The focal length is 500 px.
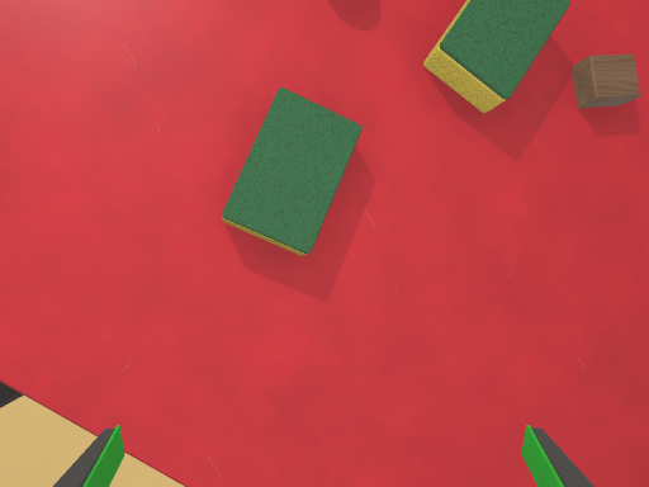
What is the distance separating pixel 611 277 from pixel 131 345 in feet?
1.381

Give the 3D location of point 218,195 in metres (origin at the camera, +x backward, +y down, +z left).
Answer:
(-0.392, -0.038, 0.084)

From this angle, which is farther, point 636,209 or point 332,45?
point 636,209

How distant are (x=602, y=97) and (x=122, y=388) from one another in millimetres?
468

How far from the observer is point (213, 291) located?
386mm

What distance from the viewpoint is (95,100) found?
38.0cm

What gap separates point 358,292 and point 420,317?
0.190 ft

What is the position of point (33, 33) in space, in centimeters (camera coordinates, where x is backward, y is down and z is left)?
(-37.5, -15.9, 22.0)

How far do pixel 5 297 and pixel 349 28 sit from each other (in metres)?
0.343

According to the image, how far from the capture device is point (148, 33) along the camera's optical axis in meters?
0.392

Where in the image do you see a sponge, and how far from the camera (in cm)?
(292, 173), 37.2 cm

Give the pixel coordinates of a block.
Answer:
(605, 80)

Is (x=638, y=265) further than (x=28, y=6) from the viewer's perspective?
Yes

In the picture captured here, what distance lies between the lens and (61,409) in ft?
1.174

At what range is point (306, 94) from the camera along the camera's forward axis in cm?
41.3

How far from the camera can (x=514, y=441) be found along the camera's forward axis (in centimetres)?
42.5

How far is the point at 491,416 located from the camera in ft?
1.386

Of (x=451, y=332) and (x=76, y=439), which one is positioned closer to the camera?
(x=451, y=332)

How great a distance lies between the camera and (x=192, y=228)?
0.386 metres
